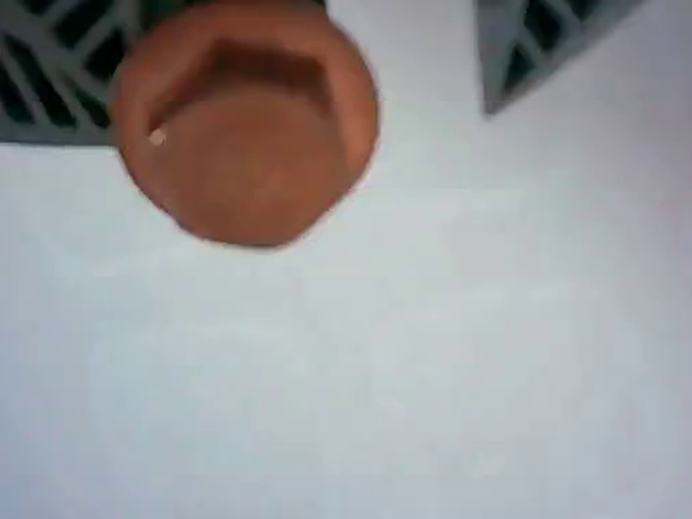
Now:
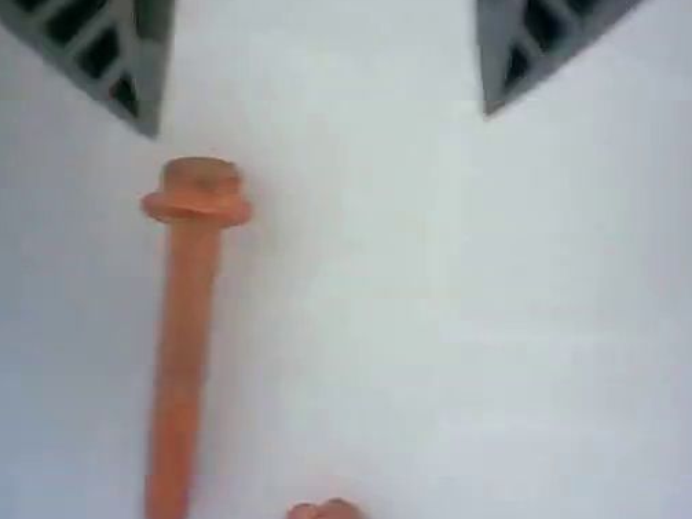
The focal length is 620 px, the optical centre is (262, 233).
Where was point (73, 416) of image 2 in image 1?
out of view
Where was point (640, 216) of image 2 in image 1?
[388, 227]
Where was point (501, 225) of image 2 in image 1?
[255, 269]
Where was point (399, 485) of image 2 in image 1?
out of view
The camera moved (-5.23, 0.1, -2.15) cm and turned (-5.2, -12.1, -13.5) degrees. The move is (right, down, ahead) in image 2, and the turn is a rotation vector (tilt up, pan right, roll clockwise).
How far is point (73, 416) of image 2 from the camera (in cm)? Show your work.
In image 1: out of view, so can't triangulate
Depth ≈ 23.9 cm
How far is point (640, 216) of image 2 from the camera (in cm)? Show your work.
In image 1: (388, 227)
Lens distortion: small
Without the rotation = (388, 227) rotated by (5.2, 12.1, 13.5) degrees = (537, 216)
Disparity in x = 537 − 640 = -103 px
Pixels from centre = 537 − 262 = 275 px
Depth = (focal length × move right − pixels from centre × move ahead) ÷ disparity = (620 × (-5.23) − 275 × (-2.15)) ÷ (-103) = (-3242.6 − (-591.25)) ÷ (-103) = -2651.35 ÷ (-103) = 25.7 cm
